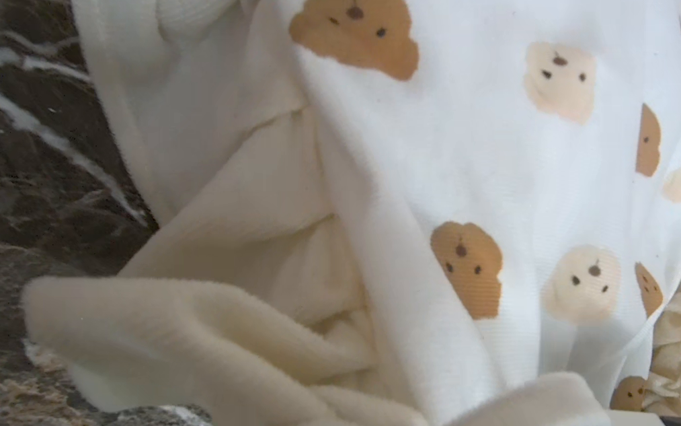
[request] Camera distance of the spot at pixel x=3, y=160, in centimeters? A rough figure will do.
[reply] 18 centimeters.
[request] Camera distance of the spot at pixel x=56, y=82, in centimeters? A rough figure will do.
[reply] 20 centimeters.
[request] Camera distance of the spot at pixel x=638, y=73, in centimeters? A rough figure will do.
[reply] 22 centimeters.
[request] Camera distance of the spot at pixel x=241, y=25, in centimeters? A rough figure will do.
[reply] 15 centimeters.
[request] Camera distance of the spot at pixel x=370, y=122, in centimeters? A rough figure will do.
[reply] 14 centimeters.
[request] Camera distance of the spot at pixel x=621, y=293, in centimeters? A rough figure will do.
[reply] 21 centimeters.
